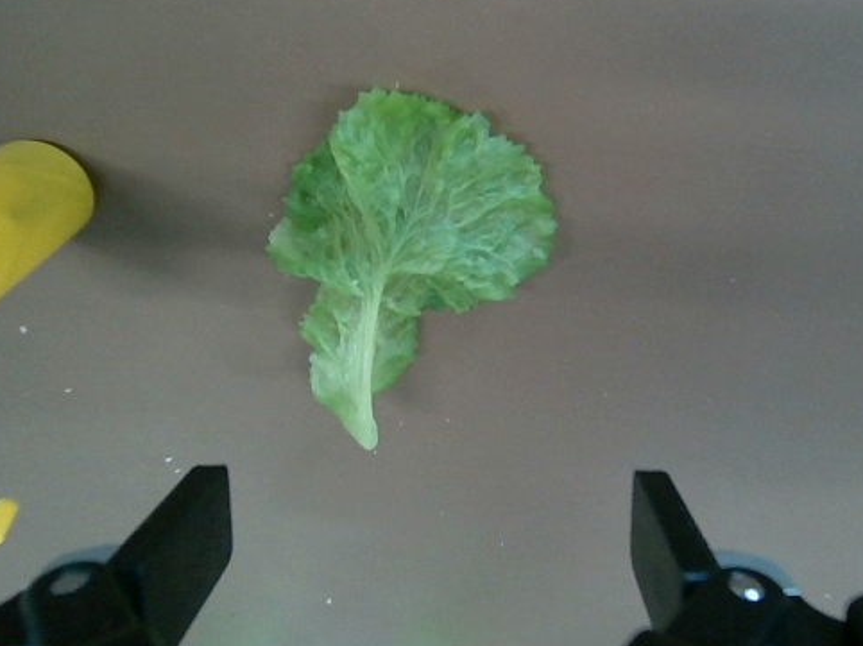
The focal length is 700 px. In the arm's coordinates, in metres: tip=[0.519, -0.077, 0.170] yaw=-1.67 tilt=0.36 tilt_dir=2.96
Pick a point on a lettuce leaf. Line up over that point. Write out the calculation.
Lettuce leaf: at (416, 212)
Going straight down, the gripper lands at: (462, 216)
Error right in the image ≈ -0.019 m
Error up in the image ≈ 0.003 m
Image right, in the arm's axes = (cos(yaw), sin(yaw)) = (cos(-1.67), sin(-1.67)) = (-0.099, -0.995)
Image up, in the arm's axes = (-sin(yaw), cos(yaw)) = (0.995, -0.099)
Move = error right × image right + error up × image up = -0.019 × (-0.099, -0.995) + 0.003 × (0.995, -0.099) = (0.005, 0.019) m
New position = tip + move = (0.519, -0.077) + (0.005, 0.019) = (0.524, -0.058) m
Length of the move = √(0.005² + 0.019²) = 0.01965 m
Lined up before the move (within 0.02 m)? 0.01965 < 0.02, so yes
